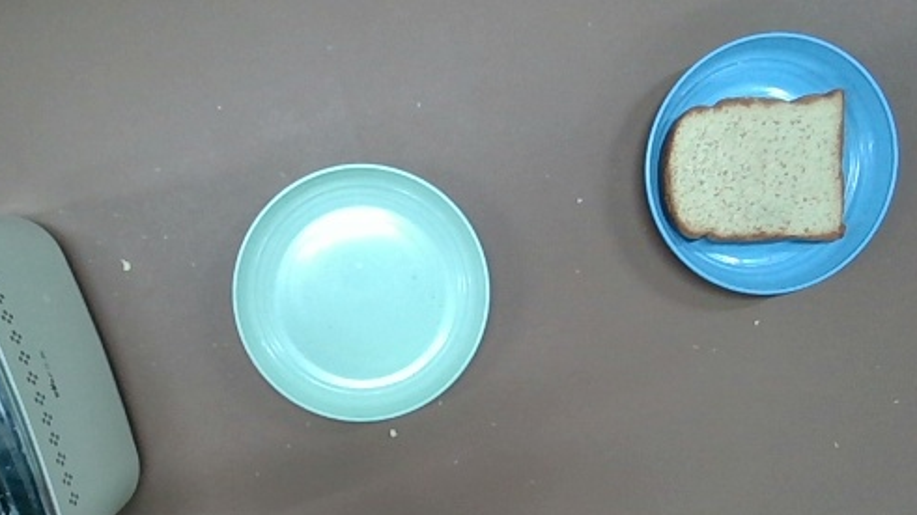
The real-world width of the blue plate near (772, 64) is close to 198 millimetres.
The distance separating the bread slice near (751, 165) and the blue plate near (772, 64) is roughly 82 millimetres.
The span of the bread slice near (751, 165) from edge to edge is 137 millimetres.
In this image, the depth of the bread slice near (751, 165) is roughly 555 millimetres.
